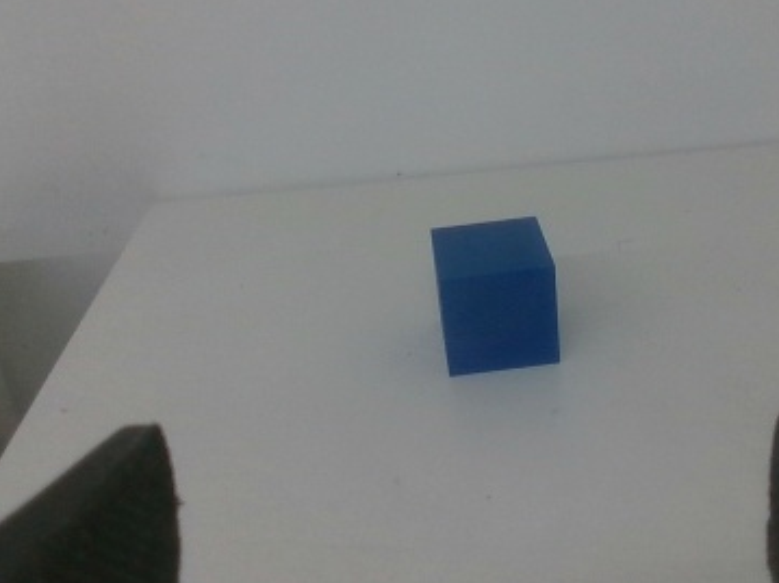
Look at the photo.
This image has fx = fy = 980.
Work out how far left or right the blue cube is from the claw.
right by 1.7 cm
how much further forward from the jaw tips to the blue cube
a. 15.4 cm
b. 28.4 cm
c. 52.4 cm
b. 28.4 cm
